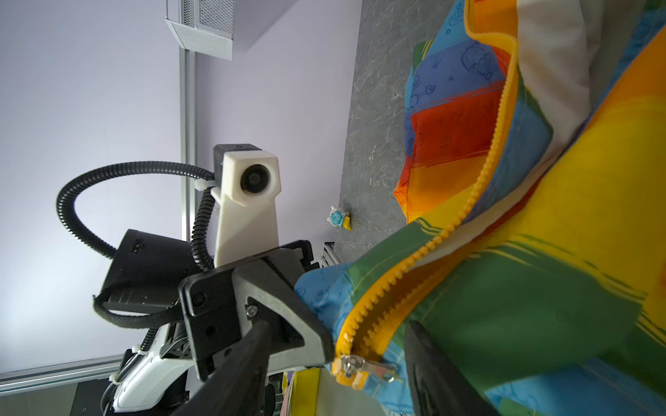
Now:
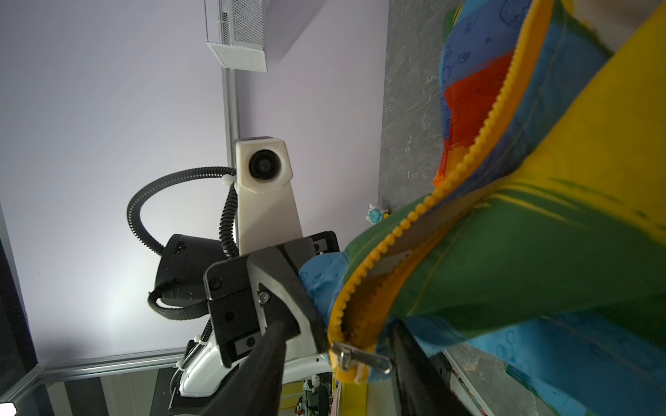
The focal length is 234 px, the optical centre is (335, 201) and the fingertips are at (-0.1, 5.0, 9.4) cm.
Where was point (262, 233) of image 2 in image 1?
[241, 243]
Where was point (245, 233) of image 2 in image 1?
[225, 243]
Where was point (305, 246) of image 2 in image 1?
[291, 260]
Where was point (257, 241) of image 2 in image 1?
[235, 250]
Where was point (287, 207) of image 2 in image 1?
[268, 218]
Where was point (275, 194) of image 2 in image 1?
[261, 206]
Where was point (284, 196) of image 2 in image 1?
[268, 208]
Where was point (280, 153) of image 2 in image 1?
[272, 168]
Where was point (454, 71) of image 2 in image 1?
[421, 99]
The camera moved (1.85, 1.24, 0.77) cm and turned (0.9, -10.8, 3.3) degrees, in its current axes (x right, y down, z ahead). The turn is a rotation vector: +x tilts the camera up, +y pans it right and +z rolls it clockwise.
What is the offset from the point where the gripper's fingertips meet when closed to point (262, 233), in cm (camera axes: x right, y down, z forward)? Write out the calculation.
In image 1: (241, 243)
Lens distortion: small
Without the rotation = (241, 243) rotated by (-0.9, 10.8, -3.3) degrees = (291, 248)
Shift in x = 291 - 262 = 29 px
Pixels from centre = 291 - 335 = -44 px
Depth = (focal length * move right - pixels from centre * move ahead) / shift = (234 * 1.85 - (-44) * 0.77) / 29 = (432.9 - (-33.88)) / 29 = 466.78 / 29 = 16.1 cm
Right of the camera = (x - centre x) * depth / focal length = (262 - 335) * 16.1 / 234 = -5.0 cm
Down from the camera = (y - centre y) * depth / focal length = (233 - 201) * 16.1 / 234 = 2.2 cm
Offset = (right, down, depth) - fingertips = (-5.0, 2.2, 16.1) - (-0.1, 5.0, 9.4) = (-4.9, -2.8, 6.7) cm
Between the fingers? no
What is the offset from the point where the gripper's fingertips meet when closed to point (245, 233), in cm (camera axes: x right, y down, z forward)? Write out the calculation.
In image 1: (225, 243)
Lens distortion: small
Without the rotation = (225, 243) rotated by (-0.9, 10.8, -3.3) degrees = (277, 249)
Shift in x = 277 - 245 = 32 px
Pixels from centre = 277 - 335 = -58 px
Depth = (focal length * move right - pixels from centre * move ahead) / shift = (234 * 1.85 - (-58) * 0.77) / 32 = (432.9 - (-44.66)) / 32 = 477.56 / 32 = 14.9 cm
Right of the camera = (x - centre x) * depth / focal length = (245 - 335) * 14.9 / 234 = -5.7 cm
Down from the camera = (y - centre y) * depth / focal length = (233 - 201) * 14.9 / 234 = 2.0 cm
Offset = (right, down, depth) - fingertips = (-5.7, 2.0, 14.9) - (-0.1, 5.0, 9.4) = (-5.6, -3.0, 5.5) cm
Between the fingers? no
